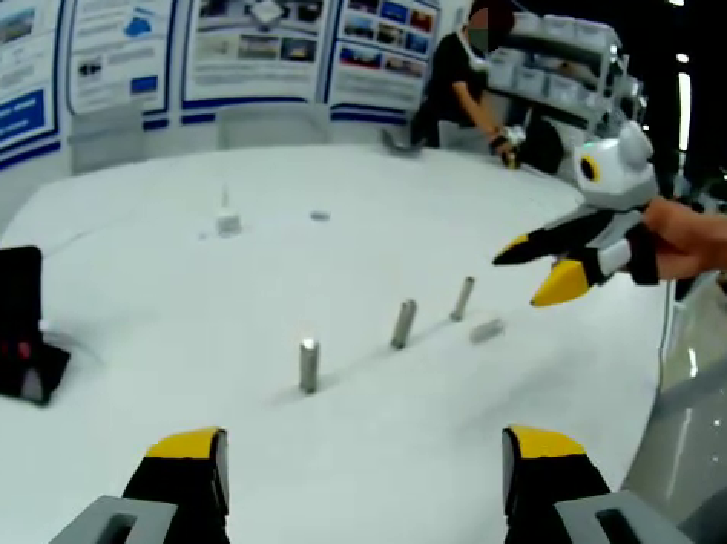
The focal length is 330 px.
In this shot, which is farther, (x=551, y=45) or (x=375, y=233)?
(x=551, y=45)

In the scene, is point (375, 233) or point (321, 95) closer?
point (375, 233)

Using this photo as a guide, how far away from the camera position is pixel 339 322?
1.153 feet

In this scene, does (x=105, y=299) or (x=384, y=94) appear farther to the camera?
(x=384, y=94)

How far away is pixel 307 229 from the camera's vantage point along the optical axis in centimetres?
52.5

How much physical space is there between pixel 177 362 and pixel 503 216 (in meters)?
0.751

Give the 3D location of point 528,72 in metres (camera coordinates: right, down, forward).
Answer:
(1.354, -1.645, 2.058)

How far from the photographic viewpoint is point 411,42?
85.01 inches

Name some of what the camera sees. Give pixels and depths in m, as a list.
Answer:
- loose spring [488,333]: 0.370 m

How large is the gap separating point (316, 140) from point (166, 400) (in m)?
1.074

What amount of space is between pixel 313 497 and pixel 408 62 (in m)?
2.842

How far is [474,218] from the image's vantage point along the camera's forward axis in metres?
0.701

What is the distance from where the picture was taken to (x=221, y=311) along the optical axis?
13.09 inches

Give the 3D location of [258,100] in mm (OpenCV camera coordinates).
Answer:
(-686, -1136, 1854)

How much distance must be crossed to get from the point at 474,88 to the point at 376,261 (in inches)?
54.01

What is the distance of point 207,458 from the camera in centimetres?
7.7

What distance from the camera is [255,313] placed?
341 millimetres

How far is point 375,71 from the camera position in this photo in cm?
217.4
